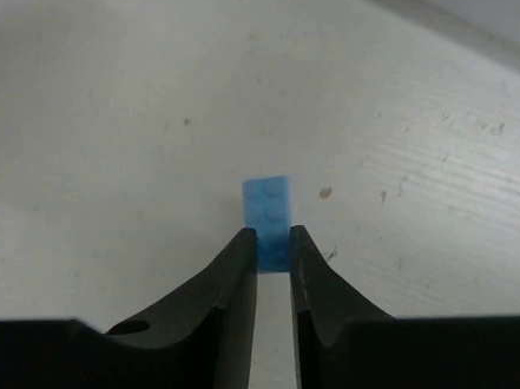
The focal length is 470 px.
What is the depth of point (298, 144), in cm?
20.5
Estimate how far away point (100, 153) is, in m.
0.214
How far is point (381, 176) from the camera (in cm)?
20.0
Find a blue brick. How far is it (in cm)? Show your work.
Pixel: (265, 196)
Opposite edges: (265, 178), (269, 271)
Span in pixels = sqrt((269 - 265)^2 + (271 - 178)^2) = 93 px
Physical span: about 3.1 cm
Distance = focal length * physical span / span in pixels = 470 * 3.1 / 93 = 15.7 cm
